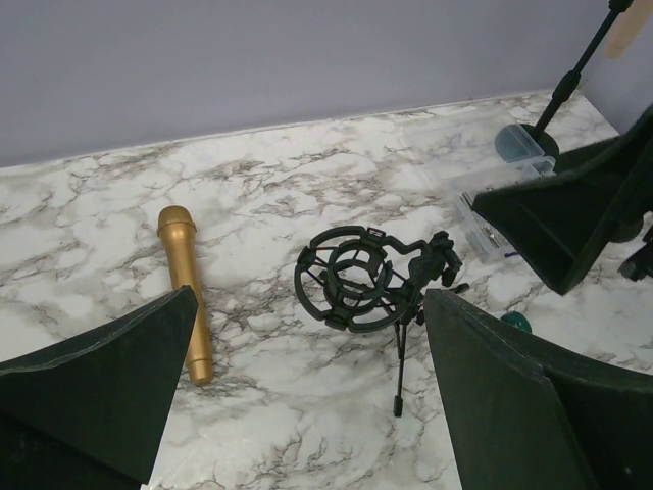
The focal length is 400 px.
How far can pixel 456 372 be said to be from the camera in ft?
0.378

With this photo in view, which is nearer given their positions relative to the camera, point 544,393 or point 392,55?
point 544,393

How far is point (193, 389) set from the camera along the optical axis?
1.468 ft

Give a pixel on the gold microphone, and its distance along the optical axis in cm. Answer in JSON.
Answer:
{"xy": [181, 251], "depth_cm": 49.9}

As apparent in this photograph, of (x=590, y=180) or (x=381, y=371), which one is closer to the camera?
(x=590, y=180)

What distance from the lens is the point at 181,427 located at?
0.426m

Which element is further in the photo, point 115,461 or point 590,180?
point 590,180

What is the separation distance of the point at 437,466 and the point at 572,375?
0.420 metres

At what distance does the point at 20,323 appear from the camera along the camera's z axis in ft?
1.546

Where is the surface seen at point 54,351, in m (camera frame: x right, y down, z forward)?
(-0.061, 0.023, 0.088)

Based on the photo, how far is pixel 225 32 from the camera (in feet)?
1.746

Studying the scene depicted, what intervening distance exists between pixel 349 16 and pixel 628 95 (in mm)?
577

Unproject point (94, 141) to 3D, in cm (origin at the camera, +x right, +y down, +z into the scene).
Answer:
(-36.2, -16.7, 61.0)

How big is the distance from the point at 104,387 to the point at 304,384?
393 mm

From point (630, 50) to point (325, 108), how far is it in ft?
1.911

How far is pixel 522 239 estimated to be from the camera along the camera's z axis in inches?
9.00

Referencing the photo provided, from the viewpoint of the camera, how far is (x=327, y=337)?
0.493m

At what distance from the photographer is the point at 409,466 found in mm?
424
